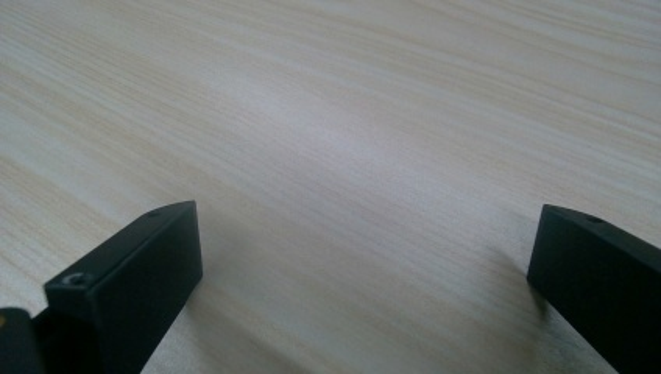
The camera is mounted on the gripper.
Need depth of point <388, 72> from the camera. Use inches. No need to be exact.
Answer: About 5 inches.
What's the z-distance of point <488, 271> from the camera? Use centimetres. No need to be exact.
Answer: Maybe 10 centimetres.
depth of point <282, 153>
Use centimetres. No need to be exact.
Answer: Roughly 11 centimetres.
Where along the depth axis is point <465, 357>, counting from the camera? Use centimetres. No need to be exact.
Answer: Around 9 centimetres.
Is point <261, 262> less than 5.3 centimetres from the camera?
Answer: no
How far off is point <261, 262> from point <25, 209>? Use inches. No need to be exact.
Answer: 3 inches or so.
